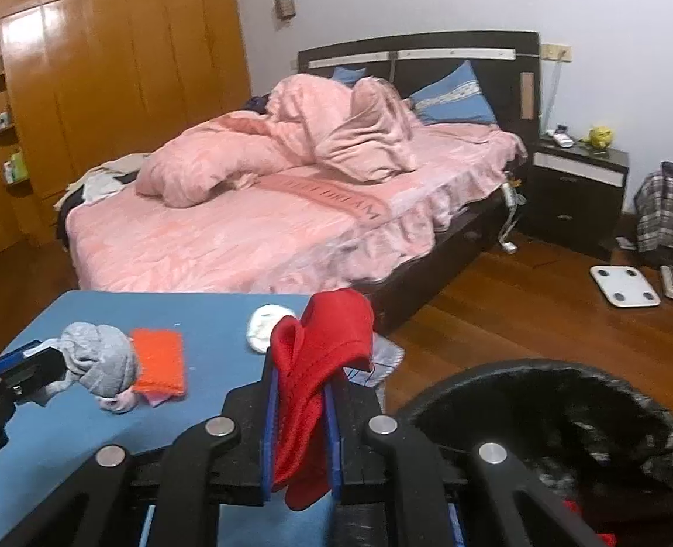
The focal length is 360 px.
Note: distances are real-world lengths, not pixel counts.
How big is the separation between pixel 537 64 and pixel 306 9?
1.91m

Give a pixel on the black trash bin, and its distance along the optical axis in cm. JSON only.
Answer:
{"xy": [562, 381], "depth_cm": 32.0}

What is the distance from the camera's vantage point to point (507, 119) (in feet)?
5.55

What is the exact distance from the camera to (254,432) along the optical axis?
0.08m

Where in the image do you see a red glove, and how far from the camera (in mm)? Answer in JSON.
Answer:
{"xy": [323, 334], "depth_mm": 105}

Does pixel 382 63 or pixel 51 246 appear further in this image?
pixel 51 246

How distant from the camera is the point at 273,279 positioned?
75.5cm

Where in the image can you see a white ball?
[267, 326]

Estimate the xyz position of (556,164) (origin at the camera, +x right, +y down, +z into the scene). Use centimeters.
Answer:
(102.1, -48.4, 136.3)

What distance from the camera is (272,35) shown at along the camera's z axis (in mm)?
2755

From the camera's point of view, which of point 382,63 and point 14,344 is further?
point 382,63

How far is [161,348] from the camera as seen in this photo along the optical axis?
1.261 feet

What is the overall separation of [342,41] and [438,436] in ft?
9.00

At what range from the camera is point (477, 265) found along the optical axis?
1.46 meters

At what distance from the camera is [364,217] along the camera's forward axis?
927 mm

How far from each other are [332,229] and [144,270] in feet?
1.49

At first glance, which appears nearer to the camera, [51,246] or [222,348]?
[222,348]

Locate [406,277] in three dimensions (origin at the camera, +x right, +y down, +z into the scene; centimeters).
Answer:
(20.7, 1.1, 105.4)

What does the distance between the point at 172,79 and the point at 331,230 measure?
9.470ft

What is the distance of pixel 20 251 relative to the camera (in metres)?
2.29
